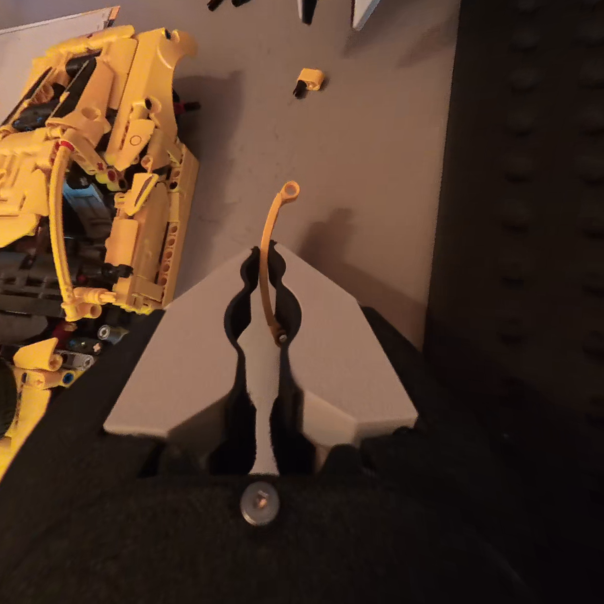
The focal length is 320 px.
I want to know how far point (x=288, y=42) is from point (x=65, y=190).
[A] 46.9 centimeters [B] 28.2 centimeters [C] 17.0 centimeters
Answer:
[C]
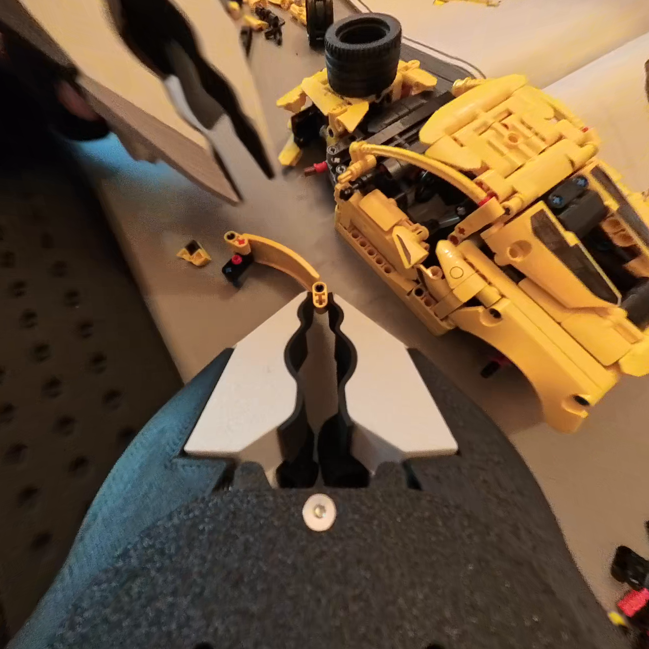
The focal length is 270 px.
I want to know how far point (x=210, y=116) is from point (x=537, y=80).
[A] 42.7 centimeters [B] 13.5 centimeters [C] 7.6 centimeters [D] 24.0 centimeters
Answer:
[D]
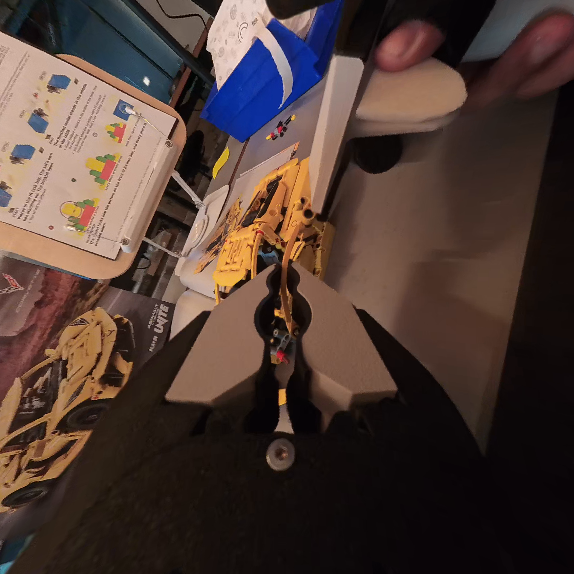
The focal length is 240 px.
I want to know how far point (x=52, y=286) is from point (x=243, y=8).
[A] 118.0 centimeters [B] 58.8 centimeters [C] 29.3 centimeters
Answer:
[B]
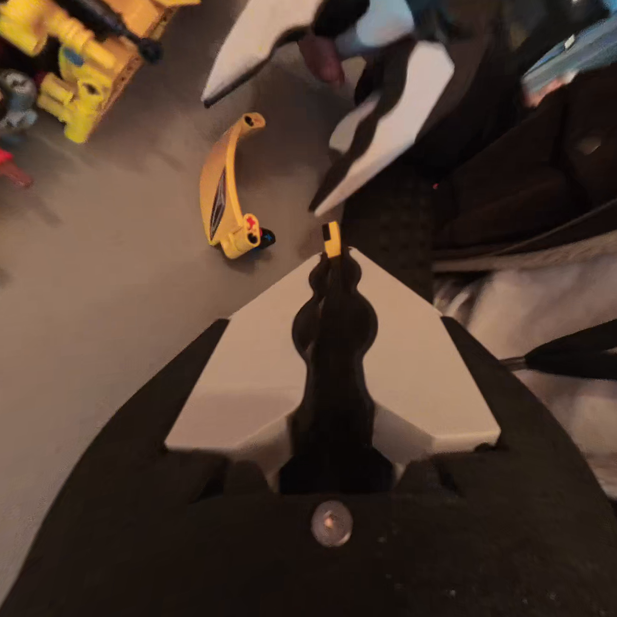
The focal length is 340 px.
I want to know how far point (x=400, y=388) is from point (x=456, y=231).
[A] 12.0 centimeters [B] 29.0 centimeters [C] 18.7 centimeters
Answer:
[B]
